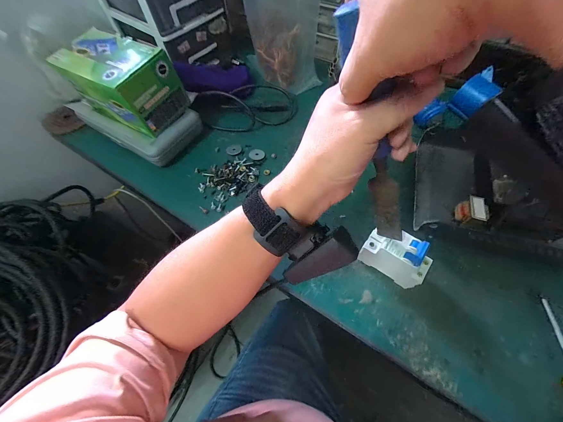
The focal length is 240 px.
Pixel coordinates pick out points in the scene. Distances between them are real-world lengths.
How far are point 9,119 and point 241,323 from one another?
3.120 feet

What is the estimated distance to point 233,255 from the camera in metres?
0.206

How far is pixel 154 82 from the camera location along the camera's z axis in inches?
14.85

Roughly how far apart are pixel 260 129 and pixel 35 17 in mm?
419

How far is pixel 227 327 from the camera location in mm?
1053

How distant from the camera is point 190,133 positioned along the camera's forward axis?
17.95 inches

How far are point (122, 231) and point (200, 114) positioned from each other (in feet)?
2.210

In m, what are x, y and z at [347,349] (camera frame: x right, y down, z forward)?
(0.263, 0.551, 0.955)

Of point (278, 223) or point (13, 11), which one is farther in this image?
point (13, 11)

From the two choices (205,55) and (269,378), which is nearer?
(269,378)

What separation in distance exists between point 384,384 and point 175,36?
1252 mm

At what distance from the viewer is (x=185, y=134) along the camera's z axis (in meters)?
0.446

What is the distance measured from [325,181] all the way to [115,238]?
974mm

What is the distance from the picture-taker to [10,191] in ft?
2.096

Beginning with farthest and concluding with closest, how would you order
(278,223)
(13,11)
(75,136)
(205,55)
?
(205,55)
(75,136)
(13,11)
(278,223)

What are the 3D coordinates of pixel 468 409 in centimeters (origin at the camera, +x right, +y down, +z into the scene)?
(20.4, 21.5, 26.0)

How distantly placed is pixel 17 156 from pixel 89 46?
355mm

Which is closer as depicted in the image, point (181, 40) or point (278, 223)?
point (278, 223)

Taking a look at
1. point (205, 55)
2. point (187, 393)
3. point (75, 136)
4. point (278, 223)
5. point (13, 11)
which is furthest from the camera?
point (187, 393)

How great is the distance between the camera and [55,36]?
0.455 meters

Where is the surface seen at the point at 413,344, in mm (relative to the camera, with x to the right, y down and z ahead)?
(161, 163, 291)

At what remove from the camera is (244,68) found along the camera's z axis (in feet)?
1.926

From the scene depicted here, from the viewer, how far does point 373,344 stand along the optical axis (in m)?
0.293
